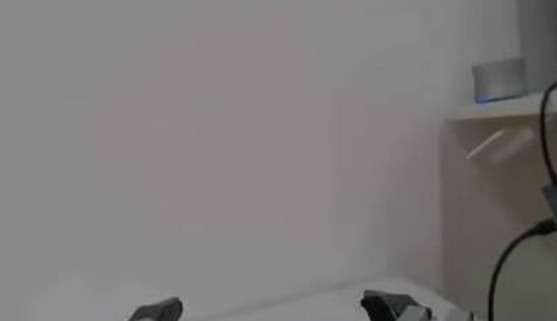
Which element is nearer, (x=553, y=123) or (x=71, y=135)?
(x=71, y=135)

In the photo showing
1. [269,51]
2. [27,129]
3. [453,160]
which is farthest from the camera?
[453,160]

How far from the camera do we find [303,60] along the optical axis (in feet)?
1.976

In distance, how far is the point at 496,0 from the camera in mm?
677

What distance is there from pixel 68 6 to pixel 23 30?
0.192 ft

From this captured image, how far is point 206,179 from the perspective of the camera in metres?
0.576

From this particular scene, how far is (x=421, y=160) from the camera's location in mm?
662

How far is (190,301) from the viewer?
1.895 ft

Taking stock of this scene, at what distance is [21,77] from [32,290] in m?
0.257

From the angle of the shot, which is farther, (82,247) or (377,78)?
(377,78)

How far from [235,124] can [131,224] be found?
183 millimetres

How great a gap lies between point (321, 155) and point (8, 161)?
391 millimetres

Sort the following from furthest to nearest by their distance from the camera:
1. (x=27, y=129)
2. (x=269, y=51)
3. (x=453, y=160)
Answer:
1. (x=453, y=160)
2. (x=269, y=51)
3. (x=27, y=129)

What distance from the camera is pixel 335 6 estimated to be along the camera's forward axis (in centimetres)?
61.0

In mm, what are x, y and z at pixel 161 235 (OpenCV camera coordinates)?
(-150, 96, 564)

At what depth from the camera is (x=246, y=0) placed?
577 mm

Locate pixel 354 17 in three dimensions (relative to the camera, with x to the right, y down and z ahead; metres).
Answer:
(0.098, -0.187, 0.618)

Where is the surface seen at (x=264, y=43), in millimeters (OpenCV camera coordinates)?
(-20, -148, 586)

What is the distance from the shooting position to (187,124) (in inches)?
22.27

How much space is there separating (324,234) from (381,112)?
0.607ft

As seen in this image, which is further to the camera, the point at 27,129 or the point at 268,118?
the point at 268,118

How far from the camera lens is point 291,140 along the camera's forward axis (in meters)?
0.605

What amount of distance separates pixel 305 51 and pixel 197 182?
22.0 centimetres
